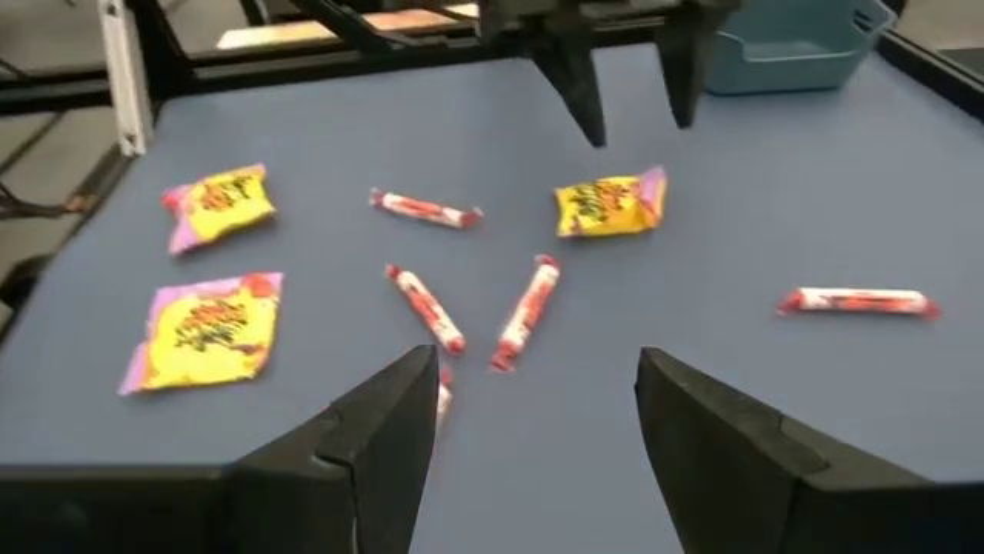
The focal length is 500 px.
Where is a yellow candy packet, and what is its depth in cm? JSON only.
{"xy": [612, 205], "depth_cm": 33.2}
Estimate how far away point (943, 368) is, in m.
0.254
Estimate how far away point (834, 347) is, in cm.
26.7
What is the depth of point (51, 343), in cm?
30.3
